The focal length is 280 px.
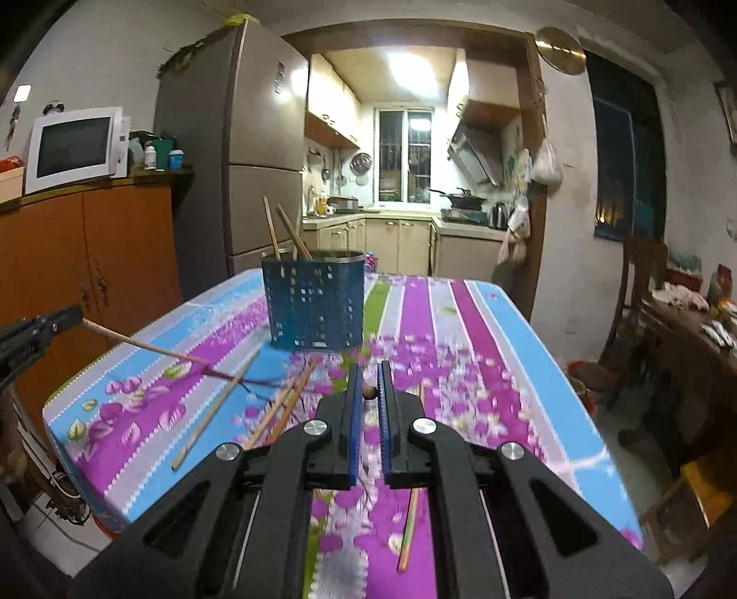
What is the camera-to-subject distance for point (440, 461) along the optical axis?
0.06 m

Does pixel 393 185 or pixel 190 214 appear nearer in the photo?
pixel 190 214

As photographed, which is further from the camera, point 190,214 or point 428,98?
point 428,98

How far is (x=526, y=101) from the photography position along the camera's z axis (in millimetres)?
1188

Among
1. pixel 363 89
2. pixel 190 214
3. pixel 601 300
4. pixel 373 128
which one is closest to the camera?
pixel 190 214

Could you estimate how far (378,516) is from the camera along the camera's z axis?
0.18 metres

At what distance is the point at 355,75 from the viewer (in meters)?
2.23

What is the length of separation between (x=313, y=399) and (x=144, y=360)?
0.31 meters

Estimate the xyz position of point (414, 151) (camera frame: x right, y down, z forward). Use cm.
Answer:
(59.2, -204.5, 336.6)

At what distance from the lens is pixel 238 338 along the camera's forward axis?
0.44m

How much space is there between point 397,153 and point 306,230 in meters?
2.29

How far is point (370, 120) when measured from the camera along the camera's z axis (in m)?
3.18

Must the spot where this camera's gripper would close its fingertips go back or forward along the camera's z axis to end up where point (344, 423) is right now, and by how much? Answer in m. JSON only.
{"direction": "back", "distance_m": 0.046}

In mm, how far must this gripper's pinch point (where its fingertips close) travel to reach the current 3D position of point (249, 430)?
209

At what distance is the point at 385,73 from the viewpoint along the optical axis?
215.8 cm

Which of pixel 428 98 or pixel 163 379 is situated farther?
pixel 428 98

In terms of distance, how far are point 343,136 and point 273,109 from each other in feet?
6.12

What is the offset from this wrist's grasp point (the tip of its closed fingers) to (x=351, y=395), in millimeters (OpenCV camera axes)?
(-8, -4, -31)

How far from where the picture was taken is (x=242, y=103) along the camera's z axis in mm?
800

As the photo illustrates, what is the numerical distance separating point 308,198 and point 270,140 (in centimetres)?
185.8

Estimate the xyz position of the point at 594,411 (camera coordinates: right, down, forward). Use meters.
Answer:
(1.235, 0.588, 1.104)

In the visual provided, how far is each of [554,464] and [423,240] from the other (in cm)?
311.6

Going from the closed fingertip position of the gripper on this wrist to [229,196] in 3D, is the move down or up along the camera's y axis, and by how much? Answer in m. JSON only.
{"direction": "up", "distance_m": 0.431}

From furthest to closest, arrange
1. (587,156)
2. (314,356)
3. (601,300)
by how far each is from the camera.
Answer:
1. (601,300)
2. (587,156)
3. (314,356)

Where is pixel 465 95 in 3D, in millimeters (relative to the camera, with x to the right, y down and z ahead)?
(635, -1394, 1421)

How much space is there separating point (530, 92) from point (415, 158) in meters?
2.44

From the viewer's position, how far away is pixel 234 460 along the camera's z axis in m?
0.06
